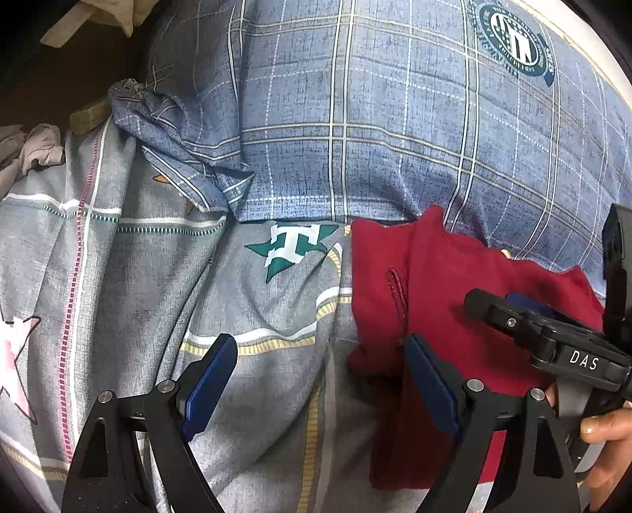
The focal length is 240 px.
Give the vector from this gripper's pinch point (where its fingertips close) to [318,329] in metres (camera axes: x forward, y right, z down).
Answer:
(0.025, 0.000, 0.005)

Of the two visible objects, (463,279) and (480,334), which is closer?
(480,334)

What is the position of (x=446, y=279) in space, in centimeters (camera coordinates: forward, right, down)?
(16.4, 9.5, 0.8)

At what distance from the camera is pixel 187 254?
0.695ft

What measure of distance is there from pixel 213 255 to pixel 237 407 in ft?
0.50

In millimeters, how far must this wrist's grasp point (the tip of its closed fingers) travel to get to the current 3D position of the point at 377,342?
42

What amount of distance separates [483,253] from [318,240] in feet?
0.56

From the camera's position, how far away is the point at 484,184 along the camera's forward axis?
0.22 metres

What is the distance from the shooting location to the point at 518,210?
0.746 ft

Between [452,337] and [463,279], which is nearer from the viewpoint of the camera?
[452,337]

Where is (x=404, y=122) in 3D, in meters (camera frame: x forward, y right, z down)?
(0.212, 0.090, -0.156)

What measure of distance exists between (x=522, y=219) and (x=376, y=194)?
0.21 meters

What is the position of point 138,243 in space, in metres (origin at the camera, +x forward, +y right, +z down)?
(0.170, -0.158, -0.023)

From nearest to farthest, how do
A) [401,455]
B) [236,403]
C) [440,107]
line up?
[401,455]
[236,403]
[440,107]

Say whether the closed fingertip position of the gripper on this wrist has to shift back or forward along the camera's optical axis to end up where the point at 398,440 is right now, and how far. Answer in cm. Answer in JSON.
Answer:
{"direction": "back", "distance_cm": 3.1}

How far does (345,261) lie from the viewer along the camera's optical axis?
0.22 m

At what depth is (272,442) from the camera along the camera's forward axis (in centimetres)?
10.8

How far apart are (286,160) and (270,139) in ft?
0.10

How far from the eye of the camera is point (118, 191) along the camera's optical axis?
15.2 cm

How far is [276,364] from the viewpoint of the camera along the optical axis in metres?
0.15

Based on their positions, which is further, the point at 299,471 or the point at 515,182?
the point at 515,182

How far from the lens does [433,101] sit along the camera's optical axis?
0.20 m

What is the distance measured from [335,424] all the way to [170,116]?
0.33 meters

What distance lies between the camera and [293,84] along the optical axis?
21.2cm

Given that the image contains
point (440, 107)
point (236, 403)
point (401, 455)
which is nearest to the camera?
point (401, 455)

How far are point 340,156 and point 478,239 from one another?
207 mm

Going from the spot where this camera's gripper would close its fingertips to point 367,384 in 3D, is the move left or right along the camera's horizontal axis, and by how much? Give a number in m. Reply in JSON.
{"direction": "right", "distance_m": 0.031}
